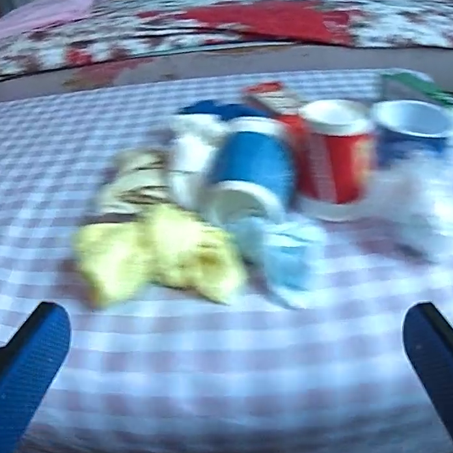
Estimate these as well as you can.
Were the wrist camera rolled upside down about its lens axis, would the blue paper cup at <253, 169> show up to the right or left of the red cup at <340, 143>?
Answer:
Right.
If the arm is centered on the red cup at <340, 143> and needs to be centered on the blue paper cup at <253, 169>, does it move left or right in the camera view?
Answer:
Left.
